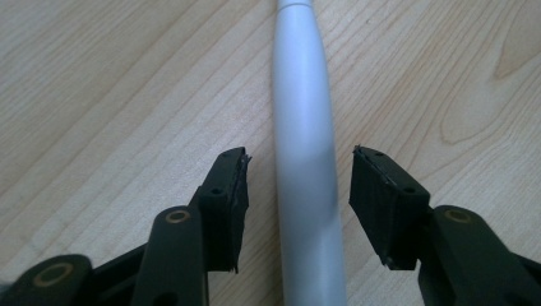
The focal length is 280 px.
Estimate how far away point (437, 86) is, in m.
0.134
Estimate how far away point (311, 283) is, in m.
0.089
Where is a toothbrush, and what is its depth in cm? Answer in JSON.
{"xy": [310, 226], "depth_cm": 9.6}
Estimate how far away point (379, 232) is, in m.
0.079
